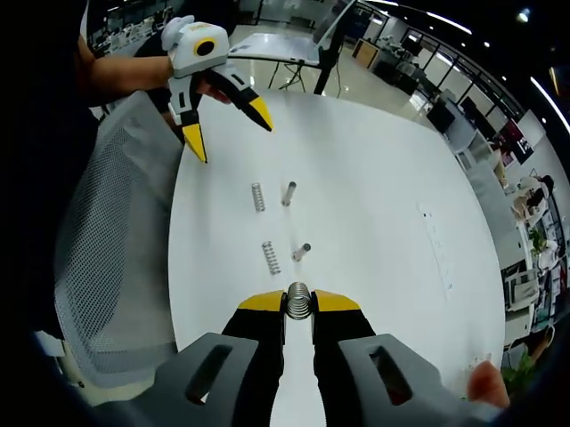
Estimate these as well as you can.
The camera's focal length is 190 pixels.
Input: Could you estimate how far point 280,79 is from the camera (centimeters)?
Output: Looks like 206.1 cm.
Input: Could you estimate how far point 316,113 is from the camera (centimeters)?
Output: Looks like 51.0 cm.
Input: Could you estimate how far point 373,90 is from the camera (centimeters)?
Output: Looks like 290.5 cm.
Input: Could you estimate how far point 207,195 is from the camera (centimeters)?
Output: Looks like 31.2 cm.
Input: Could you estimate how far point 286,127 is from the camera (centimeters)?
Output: Looks like 44.5 cm.
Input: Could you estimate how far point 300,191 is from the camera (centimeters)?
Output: Looks like 36.0 cm.
